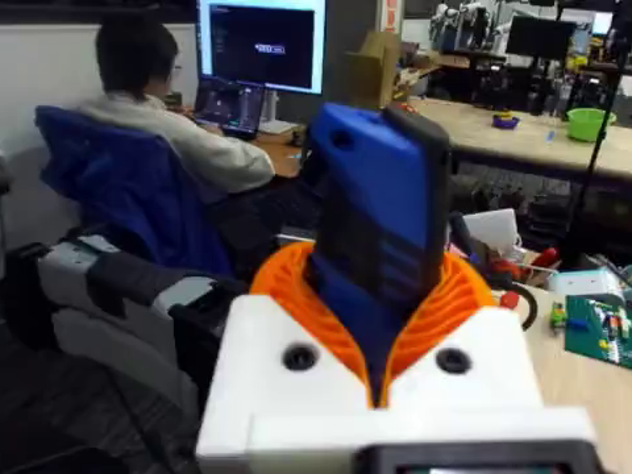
<question>What's the range from the camera to the spot at x=86, y=53 (m)?</question>
<answer>approximately 2.27 meters</answer>
<question>Distance from the spot at x=582, y=128 to the spot at x=512, y=159 (m)?</question>
<answer>approximately 0.54 meters</answer>
<question>Straight-line distance, the spot at x=279, y=117 to the spot at x=86, y=53 (m)?</question>
<answer>approximately 0.91 meters</answer>
<question>Tell me which of the spot at x=279, y=117 and the spot at x=593, y=266 is more distant from the lens.</question>
<answer>the spot at x=279, y=117</answer>
<question>Next, the distance between the spot at x=593, y=266 and the spot at x=601, y=158. Give it in m.</question>
<answer>approximately 1.25 meters</answer>
<question>What's the distance from my viewpoint to the spot at x=601, y=158 (m)?</question>
<answer>approximately 1.98 meters</answer>
<question>Camera-to-spot at x=240, y=88 range (m)?</question>
<answer>approximately 1.91 meters</answer>
